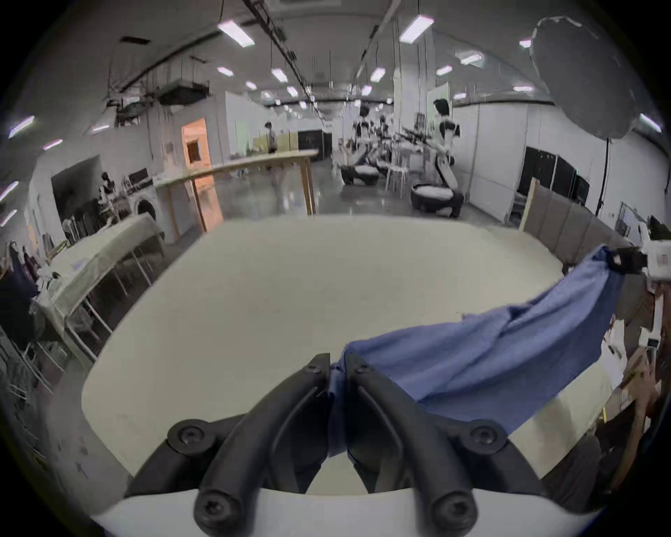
Between the spot at pixel x=459, y=320 and the spot at pixel x=265, y=100, how far is it? I need it in inches.
330.8

I'd like the distance from the camera to the spot at pixel x=221, y=384. I need it in inches.
12.2

Please tell me whether the spot at pixel x=296, y=124 or the spot at pixel x=420, y=251 is farther from the camera.
spot at pixel x=296, y=124

Quick one: the spot at pixel x=276, y=197 or the spot at pixel x=459, y=320, which is farther out from the camera?
spot at pixel x=276, y=197

For this image, determine the depth of the spot at pixel x=480, y=271. I need it in inches.
23.5

Estimate the real-world distance between the spot at pixel x=296, y=124 and the spot at pixel x=221, y=384. I need it in inches.
309.8

Tell me the distance from the viewpoint to the spot at pixel x=265, y=100. I need it in inches.
205.7

